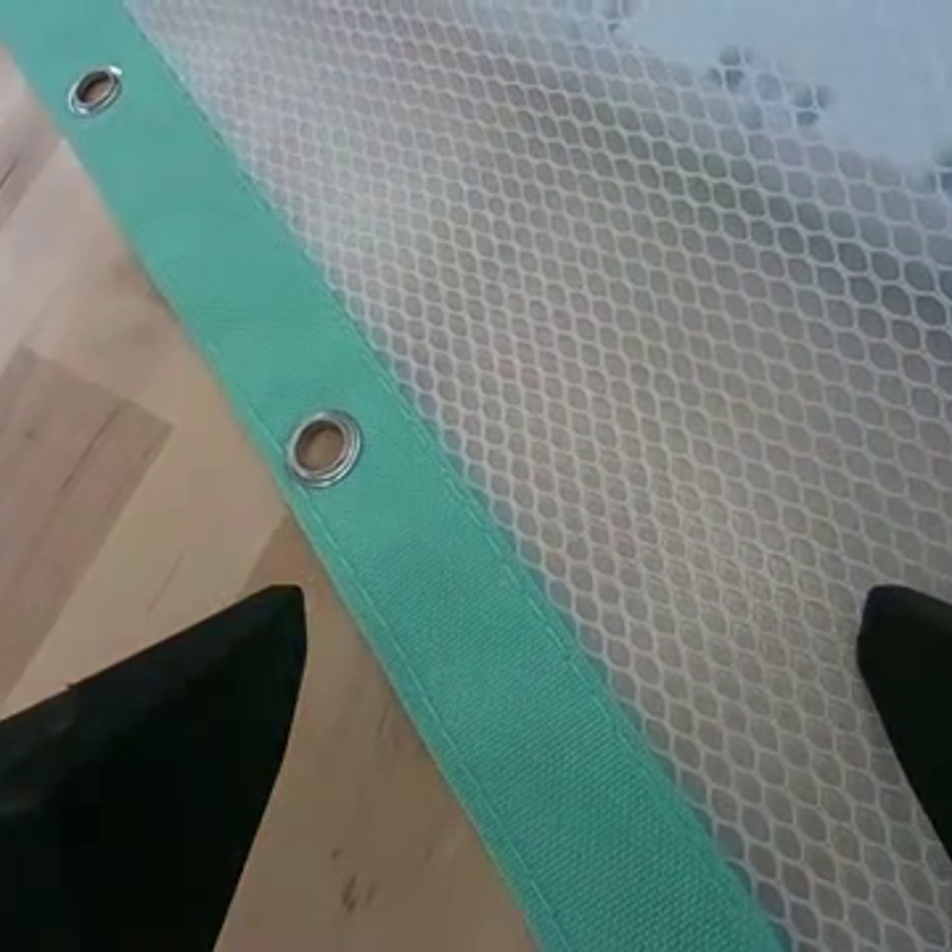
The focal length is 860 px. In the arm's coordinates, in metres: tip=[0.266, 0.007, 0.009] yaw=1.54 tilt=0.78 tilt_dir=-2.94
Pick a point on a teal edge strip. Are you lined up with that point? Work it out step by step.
Teal edge strip: pixel (620, 876)
Going straight down, the gripper lands at: (590, 670)
Error right in the image ≈ 0.003 m
Error up in the image ≈ -0.029 m
Image right, in the arm's axes = (cos(yaw), sin(yaw)) = (cos(1.54), sin(1.54)) = (0.031, 1.000)
Image up, in the arm's axes = (-sin(yaw), cos(yaw)) = (-1.000, 0.031)
Move = error right × image right + error up × image up = 0.003 × (0.031, 1.000) + (-0.029) × (-1.000, 0.031) = (0.029, 0.002) m
Target = tip + move = (0.266, 0.007) + (0.029, 0.002) = (0.295, 0.009) m
Length of the move = √(0.029² + 0.002²) = 0.029 m
Lined up (within 0.02 m)? 0.029 ≥ 0.02, so no
